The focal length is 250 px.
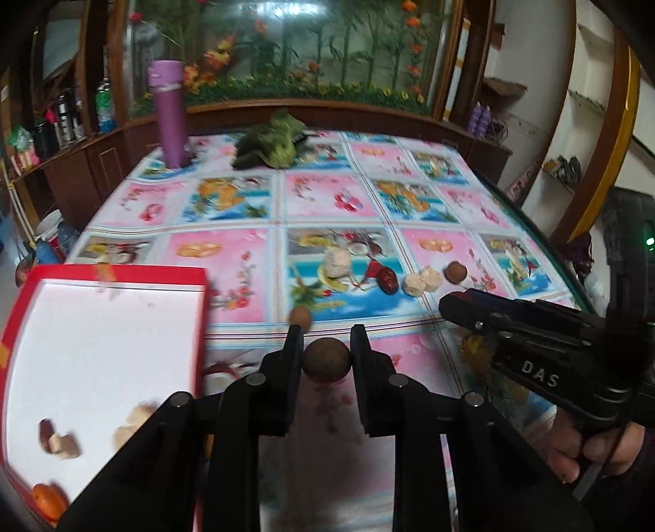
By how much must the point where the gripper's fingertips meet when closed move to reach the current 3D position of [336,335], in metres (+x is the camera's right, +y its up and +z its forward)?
(0.010, -0.019, 0.072)

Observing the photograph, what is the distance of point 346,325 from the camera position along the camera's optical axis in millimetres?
210

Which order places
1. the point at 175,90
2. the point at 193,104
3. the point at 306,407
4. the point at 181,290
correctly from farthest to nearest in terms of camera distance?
the point at 193,104
the point at 175,90
the point at 181,290
the point at 306,407

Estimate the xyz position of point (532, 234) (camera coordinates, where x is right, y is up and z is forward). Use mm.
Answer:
(429, 74, 385)

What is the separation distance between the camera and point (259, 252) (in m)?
0.258

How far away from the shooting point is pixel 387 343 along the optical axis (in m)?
0.202

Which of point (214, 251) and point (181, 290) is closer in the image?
point (181, 290)

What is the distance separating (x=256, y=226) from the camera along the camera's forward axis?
28.6 cm

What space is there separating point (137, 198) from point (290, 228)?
0.887 feet

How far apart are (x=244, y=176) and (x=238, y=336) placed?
0.280 m

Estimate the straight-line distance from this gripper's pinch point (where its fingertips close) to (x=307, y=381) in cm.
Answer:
6.4

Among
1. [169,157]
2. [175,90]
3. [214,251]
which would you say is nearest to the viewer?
[214,251]

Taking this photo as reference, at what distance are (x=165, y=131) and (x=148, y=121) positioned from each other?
3.003ft

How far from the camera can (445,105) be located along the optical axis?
111.6 centimetres

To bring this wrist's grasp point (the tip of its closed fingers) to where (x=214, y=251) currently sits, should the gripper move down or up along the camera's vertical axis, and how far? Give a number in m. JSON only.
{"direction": "up", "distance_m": 0.054}

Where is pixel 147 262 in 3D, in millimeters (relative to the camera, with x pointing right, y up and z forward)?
(-197, 8, 230)

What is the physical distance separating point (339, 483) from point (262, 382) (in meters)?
0.115

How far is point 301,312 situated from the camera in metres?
0.193

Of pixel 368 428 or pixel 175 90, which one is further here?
pixel 175 90

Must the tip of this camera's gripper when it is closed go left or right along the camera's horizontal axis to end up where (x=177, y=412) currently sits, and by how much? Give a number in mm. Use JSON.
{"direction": "left", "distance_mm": 45}

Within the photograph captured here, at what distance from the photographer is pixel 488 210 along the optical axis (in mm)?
411

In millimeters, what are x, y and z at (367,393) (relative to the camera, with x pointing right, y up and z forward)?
(14, -40, 74)

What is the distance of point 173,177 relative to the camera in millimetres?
364

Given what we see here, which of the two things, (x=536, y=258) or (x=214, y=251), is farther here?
(x=536, y=258)

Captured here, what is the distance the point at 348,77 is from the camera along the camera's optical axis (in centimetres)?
103.5

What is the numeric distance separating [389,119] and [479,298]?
1289 mm

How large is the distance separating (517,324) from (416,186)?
14.49 inches
